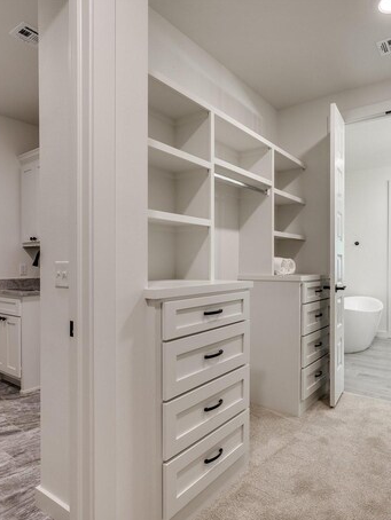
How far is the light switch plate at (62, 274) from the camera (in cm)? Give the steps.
Edge pixels: (61, 260), (61, 288)
True size ≈ 11.4 cm
Size in pixels = 288 − 260 = 28 px
Focal length ≈ 340 px
Depth = focal length × true size ÷ size in pixels = 340 × 11.4 ÷ 28 = 138.4 cm
